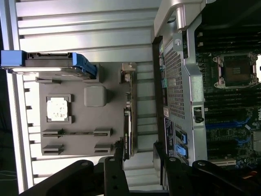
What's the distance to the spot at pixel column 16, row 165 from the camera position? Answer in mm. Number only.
369
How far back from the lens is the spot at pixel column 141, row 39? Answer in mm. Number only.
360
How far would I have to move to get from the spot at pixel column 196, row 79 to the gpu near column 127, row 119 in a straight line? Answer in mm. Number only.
137
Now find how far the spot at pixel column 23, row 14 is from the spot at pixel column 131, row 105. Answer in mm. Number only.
323
